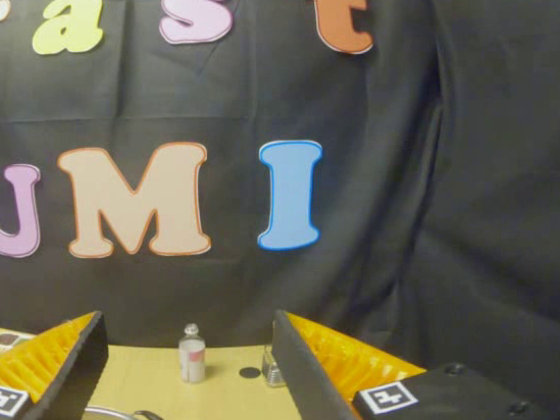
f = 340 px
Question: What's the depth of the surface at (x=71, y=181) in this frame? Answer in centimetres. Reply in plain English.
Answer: The distance from the camera to the surface at (x=71, y=181) is 65.2 centimeters.

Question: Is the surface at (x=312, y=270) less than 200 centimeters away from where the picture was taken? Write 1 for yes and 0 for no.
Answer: 1

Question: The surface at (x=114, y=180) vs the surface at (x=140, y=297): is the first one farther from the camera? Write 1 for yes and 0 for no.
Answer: 0

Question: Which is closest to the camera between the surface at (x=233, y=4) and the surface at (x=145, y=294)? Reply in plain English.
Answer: When the surface at (x=233, y=4) and the surface at (x=145, y=294) are compared by distance to the camera, the closer is the surface at (x=233, y=4).

